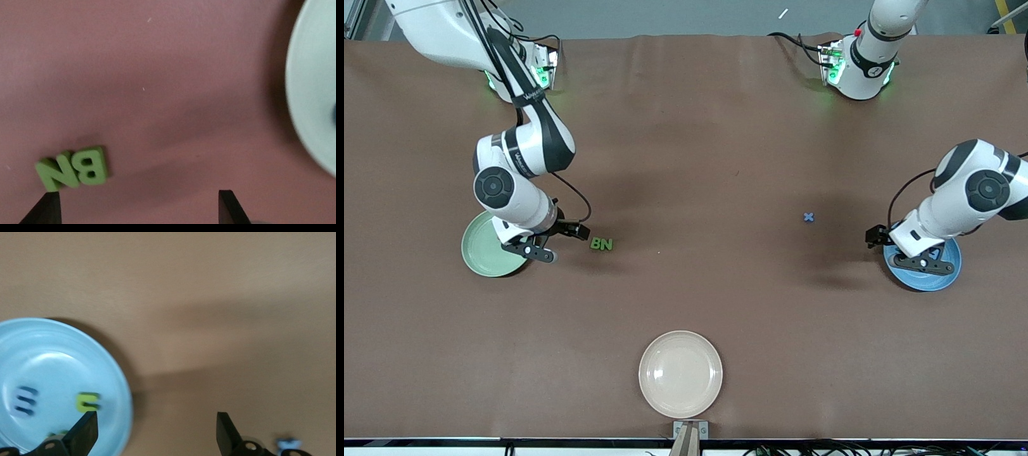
Query: Is the plate near column 327, row 68 leftward or rightward of the gripper?
(a) left (b) right
Result: b
Query: vertical gripper-frame offset to the plate near column 327, row 68?
(a) down: 0.077 metres (b) up: 0.077 metres
Result: b
Query: how far forward must the claw go to be level with the plate near column 327, row 68
(a) 0.012 metres (b) 0.027 metres (c) 0.042 metres (d) 0.018 metres
Result: c
